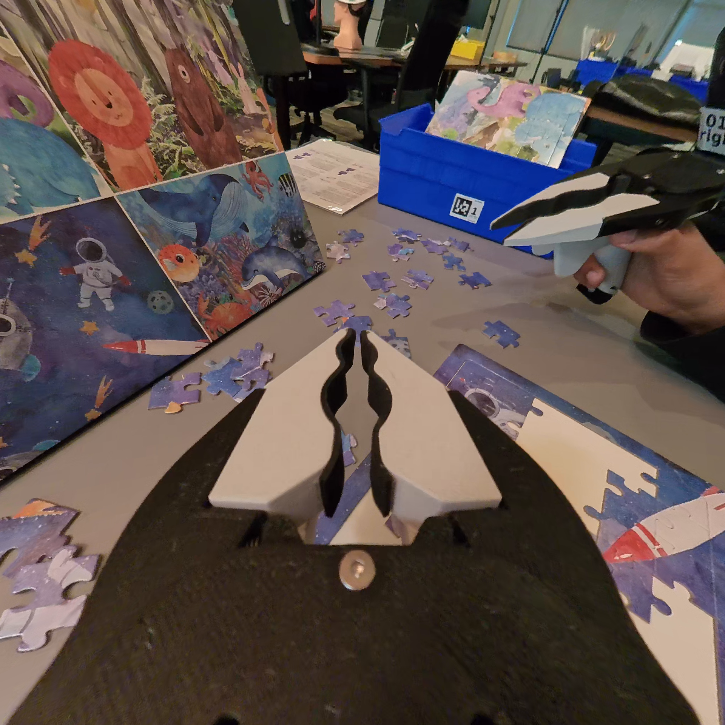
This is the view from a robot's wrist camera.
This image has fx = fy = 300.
Operator: Is the surface at (31, 302) out past 12 cm from the camera? (yes/no)
Robot: yes
Operator: is the camera less than 100 cm away from the surface at (314, 19)
(yes/no)
Robot: no
Operator: Please tell me whether the surface at (183, 386) or the surface at (485, 87) is farther from the camera. Tell me briefly.
Robot: My answer is the surface at (485, 87).
